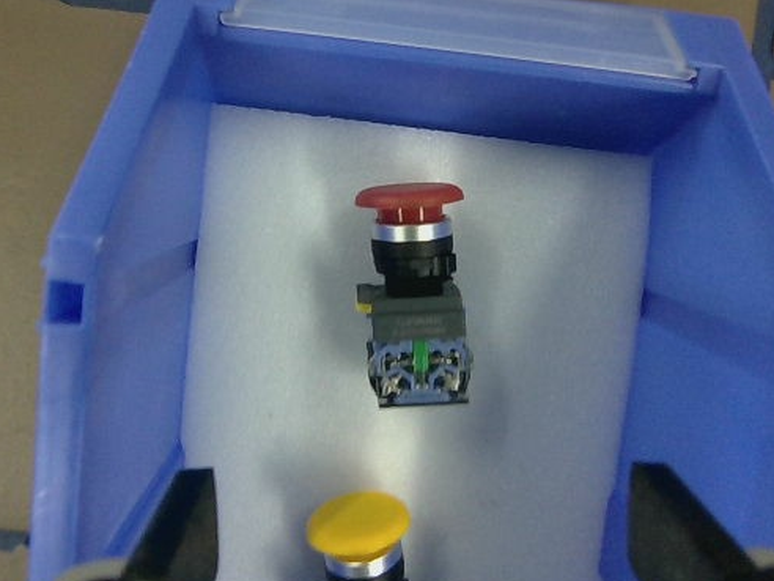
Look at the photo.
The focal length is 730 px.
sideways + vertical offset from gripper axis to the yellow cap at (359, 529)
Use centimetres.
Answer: left 1.4; down 6.4
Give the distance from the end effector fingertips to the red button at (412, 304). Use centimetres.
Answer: 9.9
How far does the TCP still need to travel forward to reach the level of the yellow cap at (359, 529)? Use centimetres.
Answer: 9.9
